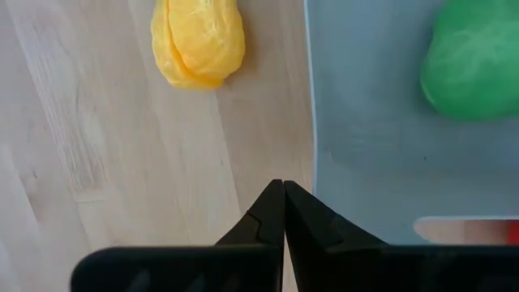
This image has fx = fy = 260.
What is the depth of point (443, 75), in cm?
11.0
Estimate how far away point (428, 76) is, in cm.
11.8
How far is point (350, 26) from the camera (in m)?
0.144
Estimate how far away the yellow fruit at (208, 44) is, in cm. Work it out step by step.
Physical span ≈ 4.6 cm
Opposite edges: (152, 44), (244, 44)
Span in the image = 244 - 152 = 92 px
Depth = focal length * physical span / span in the image = 260 * 4.6 / 92 = 13.0 cm
